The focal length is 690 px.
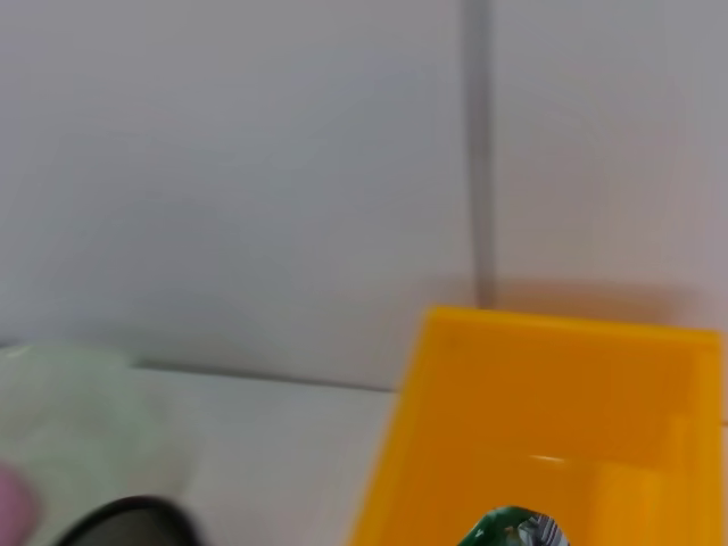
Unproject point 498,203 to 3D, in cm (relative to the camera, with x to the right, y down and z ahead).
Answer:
(6.9, -3.9, 37.2)

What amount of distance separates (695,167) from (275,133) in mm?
211

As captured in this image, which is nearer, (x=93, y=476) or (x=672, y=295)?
(x=672, y=295)

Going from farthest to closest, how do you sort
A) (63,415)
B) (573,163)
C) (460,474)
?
(63,415)
(460,474)
(573,163)

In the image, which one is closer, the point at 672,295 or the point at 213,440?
the point at 672,295

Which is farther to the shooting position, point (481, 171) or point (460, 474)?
point (460, 474)

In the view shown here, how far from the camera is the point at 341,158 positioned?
14.66 inches

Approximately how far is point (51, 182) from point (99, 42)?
122mm

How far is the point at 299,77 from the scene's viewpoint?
0.34 meters

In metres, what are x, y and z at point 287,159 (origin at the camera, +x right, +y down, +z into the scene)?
(-0.046, -0.063, 0.380)

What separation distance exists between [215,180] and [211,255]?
2.53 inches

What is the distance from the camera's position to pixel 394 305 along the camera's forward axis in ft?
1.45

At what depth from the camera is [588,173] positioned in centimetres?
34.8

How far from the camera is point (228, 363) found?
524 millimetres

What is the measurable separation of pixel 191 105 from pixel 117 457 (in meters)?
0.25

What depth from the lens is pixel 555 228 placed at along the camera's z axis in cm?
37.5

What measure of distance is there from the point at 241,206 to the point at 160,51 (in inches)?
3.94

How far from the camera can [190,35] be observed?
0.34 meters

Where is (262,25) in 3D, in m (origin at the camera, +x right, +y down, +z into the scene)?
(-0.052, -0.118, 0.329)

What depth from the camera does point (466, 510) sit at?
405mm

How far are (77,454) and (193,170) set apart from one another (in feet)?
0.75

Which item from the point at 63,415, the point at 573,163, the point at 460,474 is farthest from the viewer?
the point at 63,415

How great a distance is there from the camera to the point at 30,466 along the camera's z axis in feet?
1.55
